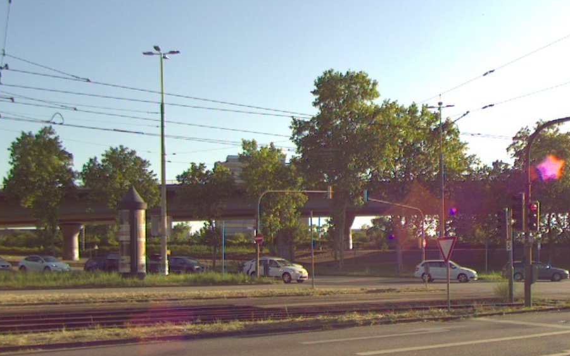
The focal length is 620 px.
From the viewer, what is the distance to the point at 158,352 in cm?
923

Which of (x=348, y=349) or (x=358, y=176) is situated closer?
(x=348, y=349)

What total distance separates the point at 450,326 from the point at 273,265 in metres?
27.7

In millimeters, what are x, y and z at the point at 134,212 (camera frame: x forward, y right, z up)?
(35735, -8447, -1911)

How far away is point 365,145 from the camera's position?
5239 cm

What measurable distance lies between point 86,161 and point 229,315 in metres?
68.6

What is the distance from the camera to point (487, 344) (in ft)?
32.3

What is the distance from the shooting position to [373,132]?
2054 inches

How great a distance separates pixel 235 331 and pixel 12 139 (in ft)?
219

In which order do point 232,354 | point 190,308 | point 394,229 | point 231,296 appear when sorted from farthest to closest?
point 394,229, point 231,296, point 190,308, point 232,354

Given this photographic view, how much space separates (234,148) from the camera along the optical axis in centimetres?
6010

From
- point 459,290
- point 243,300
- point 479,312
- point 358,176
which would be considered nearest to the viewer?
point 479,312

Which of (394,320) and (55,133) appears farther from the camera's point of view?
(55,133)

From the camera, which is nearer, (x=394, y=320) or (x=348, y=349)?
(x=348, y=349)

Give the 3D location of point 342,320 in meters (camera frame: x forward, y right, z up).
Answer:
(13.79, 1.31, -3.08)

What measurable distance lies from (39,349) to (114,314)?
5560mm

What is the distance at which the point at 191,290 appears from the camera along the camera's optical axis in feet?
78.5

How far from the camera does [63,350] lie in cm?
970

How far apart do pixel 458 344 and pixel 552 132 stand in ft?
236

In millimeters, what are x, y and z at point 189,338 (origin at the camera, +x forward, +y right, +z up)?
(10973, -1699, -2744)

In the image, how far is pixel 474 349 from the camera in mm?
9235

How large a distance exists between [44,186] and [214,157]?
24936 millimetres

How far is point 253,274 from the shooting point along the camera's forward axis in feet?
120
